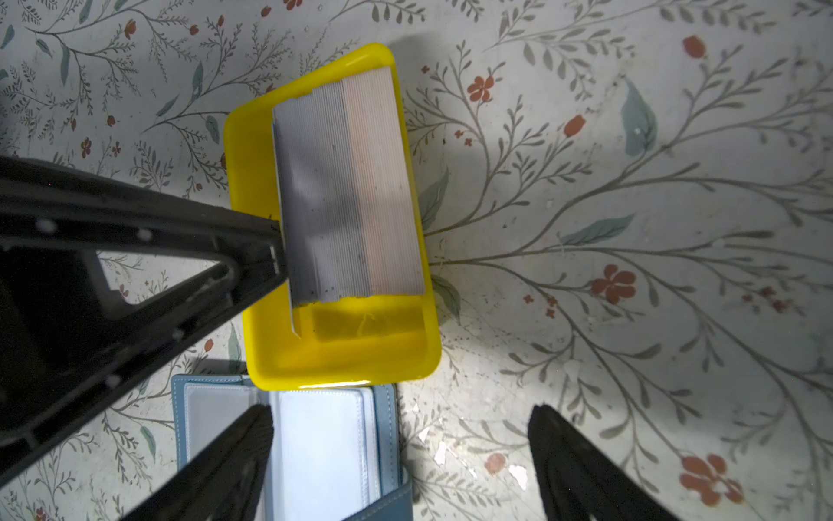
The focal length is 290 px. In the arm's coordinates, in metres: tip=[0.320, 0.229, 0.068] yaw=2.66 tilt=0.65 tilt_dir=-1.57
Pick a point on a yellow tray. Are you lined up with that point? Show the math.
Yellow tray: at (368, 341)
Going straight down, the gripper lands at: (442, 374)
Error right in the picture: about -0.038 m
Error up in the picture: about 0.014 m
Picture right, in the arm's axes = (cos(yaw), sin(yaw)) = (cos(2.66), sin(2.66)) = (-0.886, 0.463)
Picture up, in the arm's axes = (-sin(yaw), cos(yaw)) = (-0.463, -0.886)
Move = error right * picture right + error up * picture up = -0.038 * (-0.886, 0.463) + 0.014 * (-0.463, -0.886) = (0.027, -0.030) m
Goal = tip + move = (0.320, 0.229) + (0.027, -0.030) = (0.347, 0.199) m
Distance to move = sqrt(0.027^2 + (-0.030)^2) = 0.040 m
Lined up (within 0.02 m)? 0.040 >= 0.02, so no
